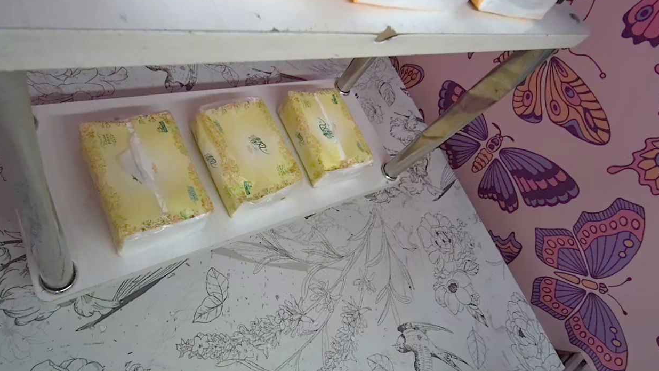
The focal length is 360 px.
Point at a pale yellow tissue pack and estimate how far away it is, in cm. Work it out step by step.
Location: (146, 179)
Opposite edges: (128, 119), (165, 231)
Size in the image = sqrt((165 - 128)^2 + (231 - 119)^2) = 118 px
Actual size: about 11.8 cm
Distance from the camera = focal length * actual size / size in the image = 360 * 11.8 / 118 = 36.0 cm
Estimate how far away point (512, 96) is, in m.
0.67
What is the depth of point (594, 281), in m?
0.62
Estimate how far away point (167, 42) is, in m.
0.13
